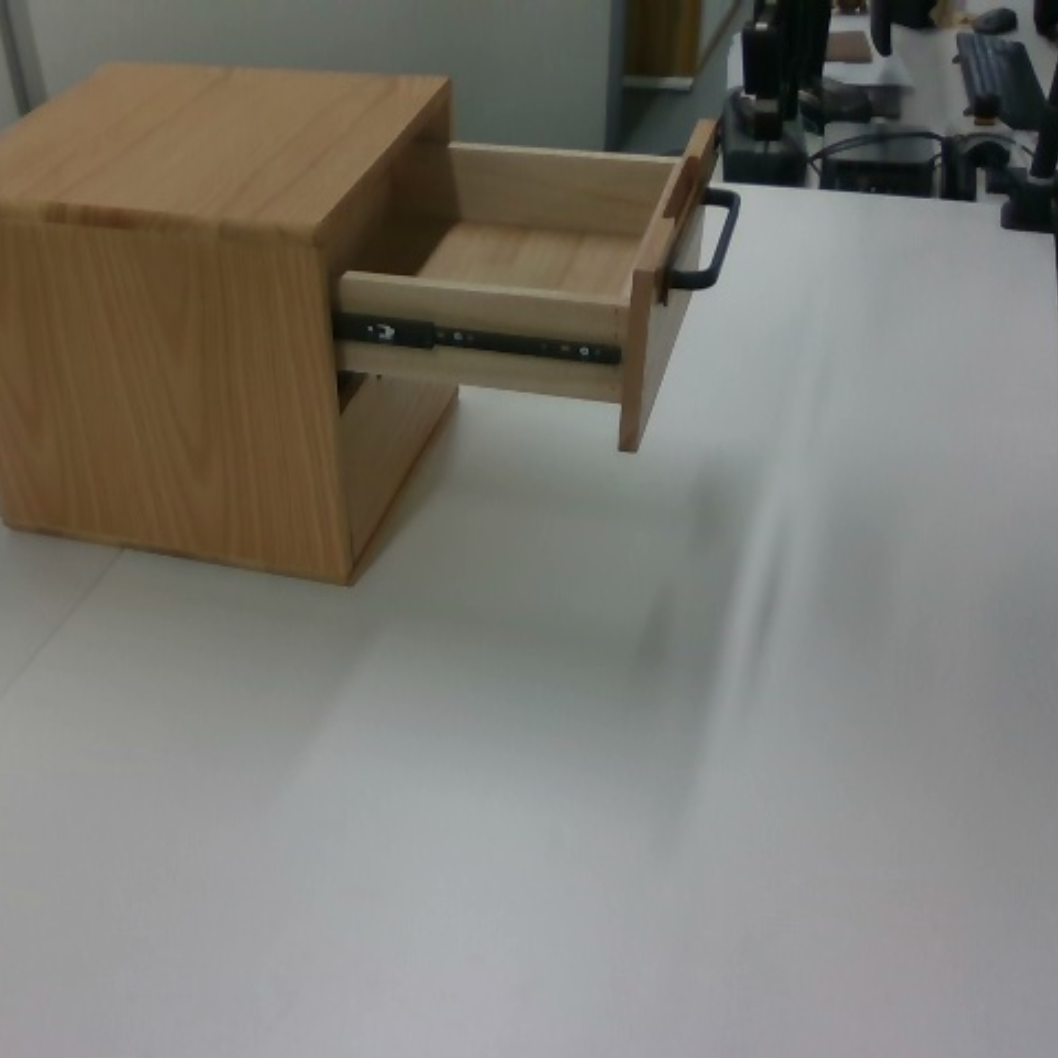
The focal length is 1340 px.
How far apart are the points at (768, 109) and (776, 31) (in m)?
0.08
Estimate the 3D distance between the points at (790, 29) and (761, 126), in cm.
7.5
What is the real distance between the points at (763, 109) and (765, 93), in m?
0.03
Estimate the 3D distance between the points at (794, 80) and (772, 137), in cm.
6.0
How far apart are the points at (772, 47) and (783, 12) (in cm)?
3.2
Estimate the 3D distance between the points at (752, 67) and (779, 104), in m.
0.05
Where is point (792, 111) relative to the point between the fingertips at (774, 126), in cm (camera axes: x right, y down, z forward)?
1.8, -1.6, 1.0
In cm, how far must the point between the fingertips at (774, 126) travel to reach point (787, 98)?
2.9
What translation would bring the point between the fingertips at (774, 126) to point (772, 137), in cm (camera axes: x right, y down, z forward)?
-0.9, 1.6, -2.4
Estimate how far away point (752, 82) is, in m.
1.03
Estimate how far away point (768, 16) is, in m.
1.00
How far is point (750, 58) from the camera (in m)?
1.01
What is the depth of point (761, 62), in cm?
100.9
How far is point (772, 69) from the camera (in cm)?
101.0
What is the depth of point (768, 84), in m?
1.03
